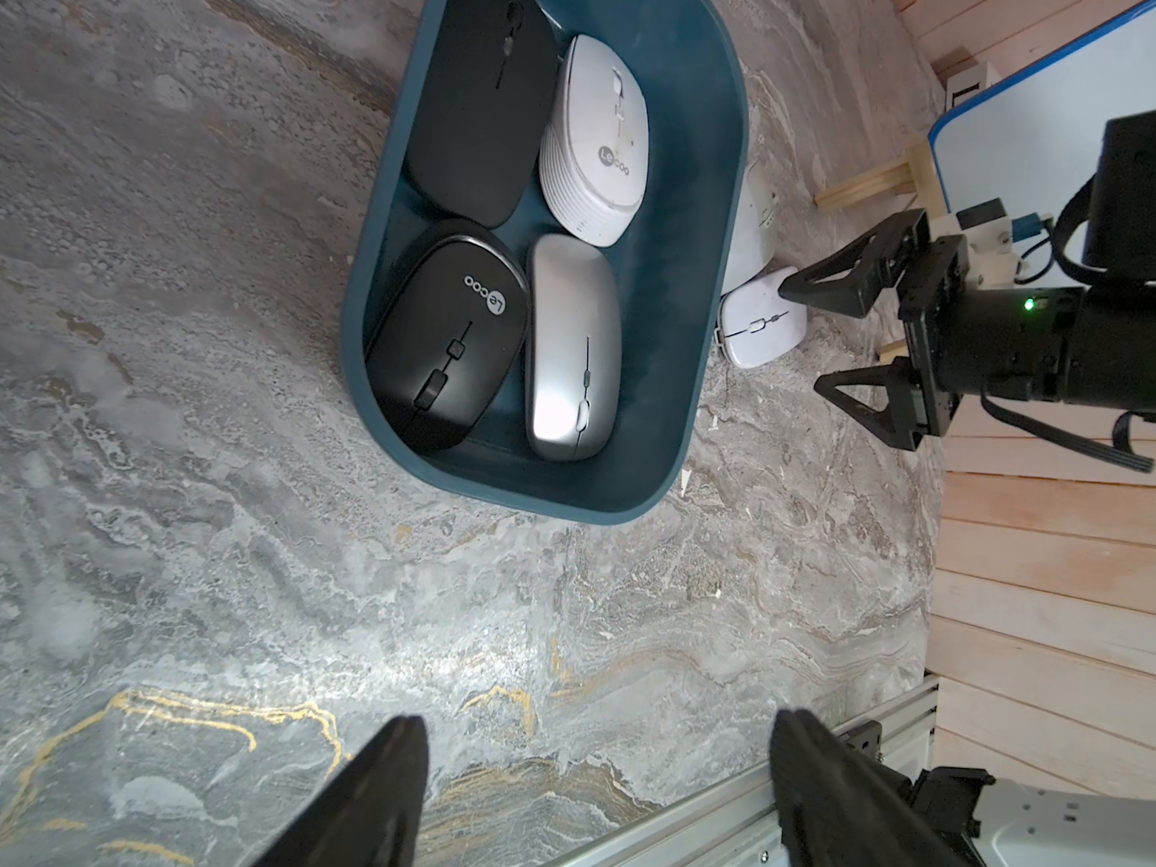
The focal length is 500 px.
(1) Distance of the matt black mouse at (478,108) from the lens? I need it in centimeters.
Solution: 21.4
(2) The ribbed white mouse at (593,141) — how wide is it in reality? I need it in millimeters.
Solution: 55
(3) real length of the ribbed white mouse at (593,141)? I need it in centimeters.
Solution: 9.5
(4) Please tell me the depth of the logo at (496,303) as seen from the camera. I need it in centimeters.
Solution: 21.4
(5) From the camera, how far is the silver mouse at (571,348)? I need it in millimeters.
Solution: 247
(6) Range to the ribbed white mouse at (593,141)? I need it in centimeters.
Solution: 24.1
